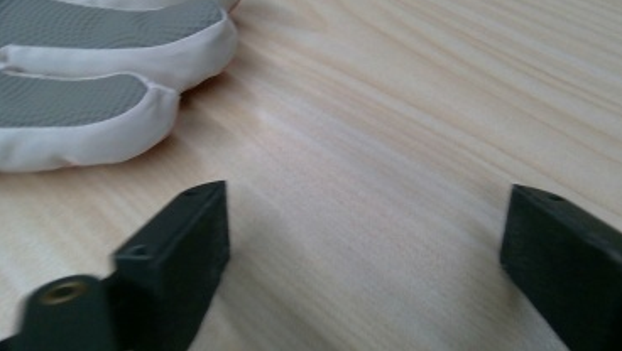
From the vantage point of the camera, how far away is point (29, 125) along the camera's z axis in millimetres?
101

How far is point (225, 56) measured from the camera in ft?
0.394

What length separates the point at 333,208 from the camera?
0.368ft

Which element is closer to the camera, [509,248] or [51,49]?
[509,248]

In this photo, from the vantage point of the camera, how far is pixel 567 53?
5.40 inches

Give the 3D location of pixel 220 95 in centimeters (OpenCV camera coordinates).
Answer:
(-3.3, -2.9, 13.5)

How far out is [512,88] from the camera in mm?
131

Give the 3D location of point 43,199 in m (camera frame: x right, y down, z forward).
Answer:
(-0.084, 0.008, 0.118)

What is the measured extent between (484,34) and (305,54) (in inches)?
2.86

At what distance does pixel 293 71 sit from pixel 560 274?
0.107 metres

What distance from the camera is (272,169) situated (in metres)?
0.119

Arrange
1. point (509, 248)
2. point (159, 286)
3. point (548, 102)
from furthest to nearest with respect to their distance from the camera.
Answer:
point (548, 102), point (509, 248), point (159, 286)

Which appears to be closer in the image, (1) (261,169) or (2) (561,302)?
(2) (561,302)

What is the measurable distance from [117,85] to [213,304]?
6.7 centimetres

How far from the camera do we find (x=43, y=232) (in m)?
0.113

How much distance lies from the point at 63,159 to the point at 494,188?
128mm

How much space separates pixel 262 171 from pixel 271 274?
0.110 feet

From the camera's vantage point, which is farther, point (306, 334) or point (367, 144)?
point (367, 144)

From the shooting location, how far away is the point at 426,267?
0.335ft

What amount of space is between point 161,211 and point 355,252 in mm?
54

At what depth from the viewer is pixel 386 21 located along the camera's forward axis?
0.150m

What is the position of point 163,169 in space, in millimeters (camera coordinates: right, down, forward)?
(-48, -2, 121)

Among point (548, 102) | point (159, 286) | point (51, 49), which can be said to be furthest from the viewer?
point (548, 102)
